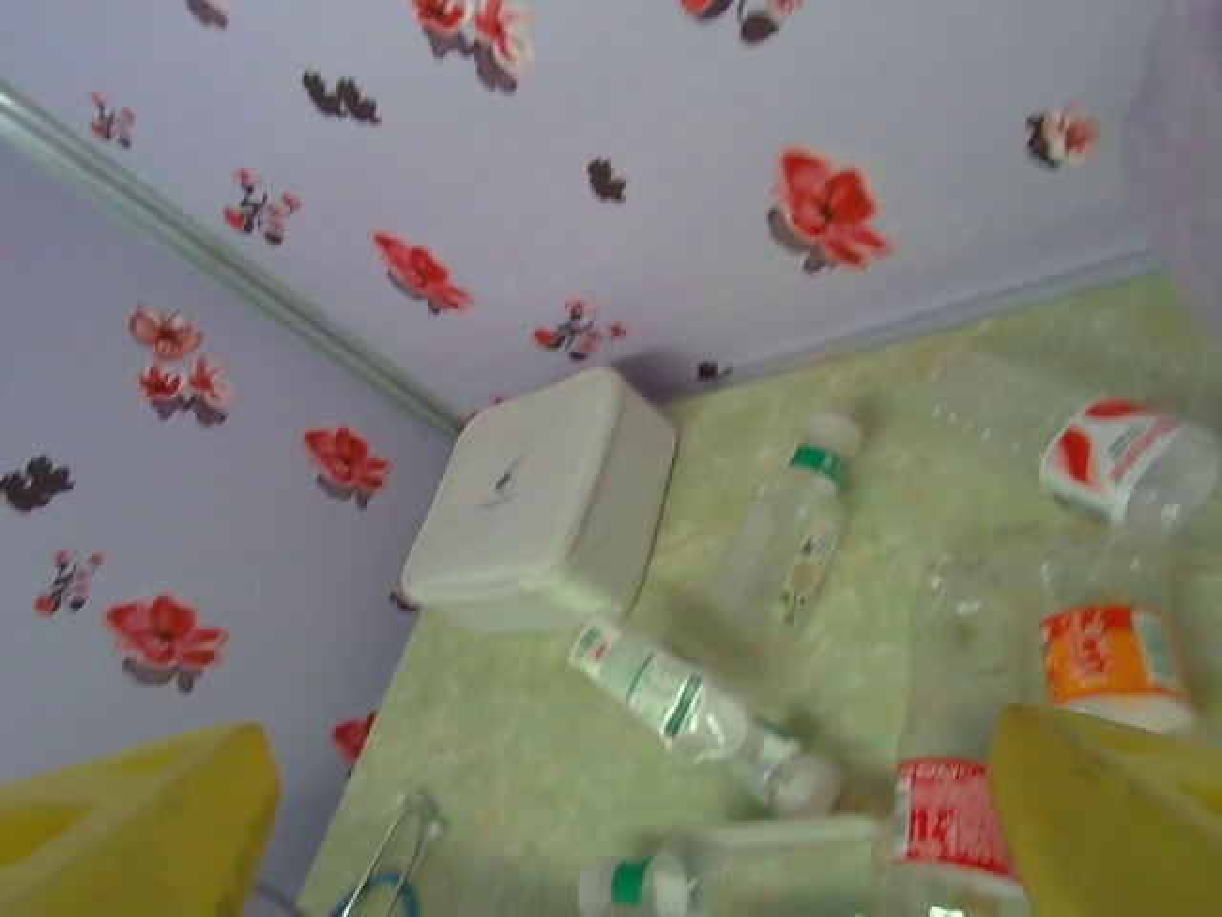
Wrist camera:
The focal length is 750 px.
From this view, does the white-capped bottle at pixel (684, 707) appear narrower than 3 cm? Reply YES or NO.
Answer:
NO
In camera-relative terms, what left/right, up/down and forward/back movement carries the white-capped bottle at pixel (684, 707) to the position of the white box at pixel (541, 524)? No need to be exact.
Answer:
Left: 11 cm, up: 10 cm and forward: 17 cm
